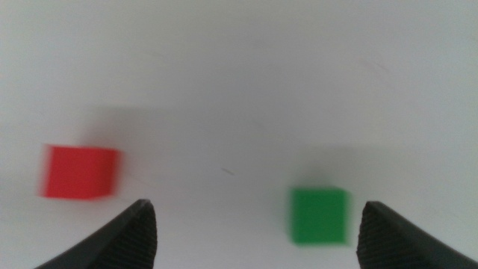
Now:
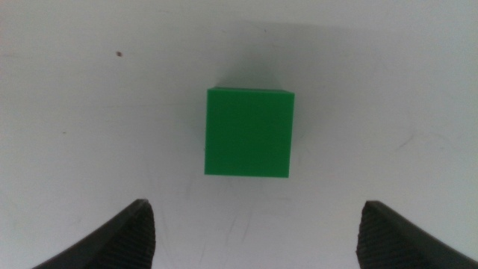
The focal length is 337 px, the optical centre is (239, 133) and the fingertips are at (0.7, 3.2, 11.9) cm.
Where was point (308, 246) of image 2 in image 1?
out of view
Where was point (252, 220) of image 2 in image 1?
out of view
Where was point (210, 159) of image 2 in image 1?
[296, 233]
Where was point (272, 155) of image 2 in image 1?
[332, 227]
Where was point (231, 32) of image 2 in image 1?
[300, 153]
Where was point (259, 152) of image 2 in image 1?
[324, 226]
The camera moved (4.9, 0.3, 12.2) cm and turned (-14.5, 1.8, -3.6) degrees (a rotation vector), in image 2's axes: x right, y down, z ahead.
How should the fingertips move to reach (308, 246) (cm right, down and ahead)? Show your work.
In image 1: out of view, so can't triangulate
Depth ≈ 25.9 cm
Right of the camera = (x - centre x) × depth / focal length = (308 - 239) × 25.9 / 337 = 5.3 cm
Down from the camera = (y - centre y) × depth / focal length = (246 - 133) × 25.9 / 337 = 8.7 cm
From the fingertips = (right, down, depth) - fingertips = (5.3, 8.7, 25.9) - (0.7, 3.2, 11.9) = (4.6, 5.5, 14.0) cm
Between the fingers? no
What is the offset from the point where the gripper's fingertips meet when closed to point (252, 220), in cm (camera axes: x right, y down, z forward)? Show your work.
In image 1: out of view, so can't triangulate
Depth ≈ 25.5 cm
Right of the camera = (x - centre x) × depth / focal length = (252 - 239) × 25.5 / 337 = 1.0 cm
Down from the camera = (y - centre y) × depth / focal length = (220 - 133) × 25.5 / 337 = 6.6 cm
From the fingertips = (right, down, depth) - fingertips = (1.0, 6.6, 25.5) - (0.7, 3.2, 11.9) = (0.3, 3.4, 13.6) cm
Between the fingers? no
